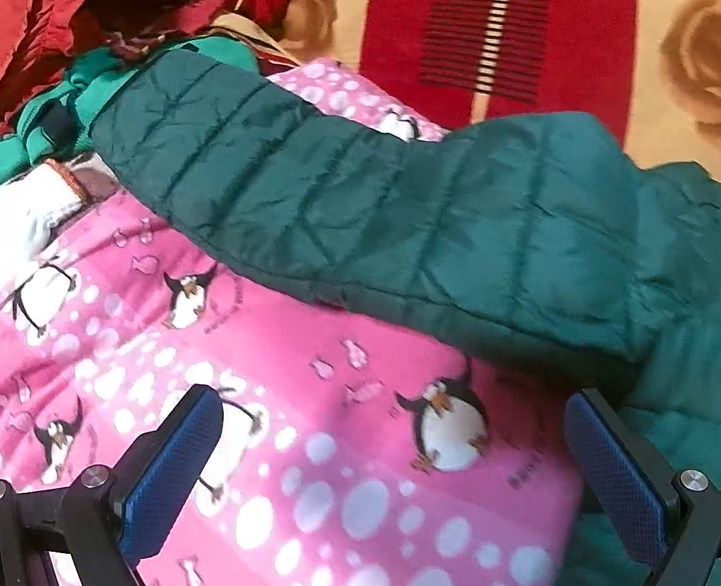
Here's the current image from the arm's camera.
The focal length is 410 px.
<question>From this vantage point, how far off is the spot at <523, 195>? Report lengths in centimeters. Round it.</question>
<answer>18cm</answer>
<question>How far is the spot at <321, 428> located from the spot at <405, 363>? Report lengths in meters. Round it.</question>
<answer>0.05m</answer>
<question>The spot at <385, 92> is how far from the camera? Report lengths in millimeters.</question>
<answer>370mm</answer>
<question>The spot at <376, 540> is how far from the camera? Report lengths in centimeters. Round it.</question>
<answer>14cm</answer>
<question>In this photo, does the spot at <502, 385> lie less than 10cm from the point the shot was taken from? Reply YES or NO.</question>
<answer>NO</answer>
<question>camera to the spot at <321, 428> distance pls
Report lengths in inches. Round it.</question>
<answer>7in</answer>
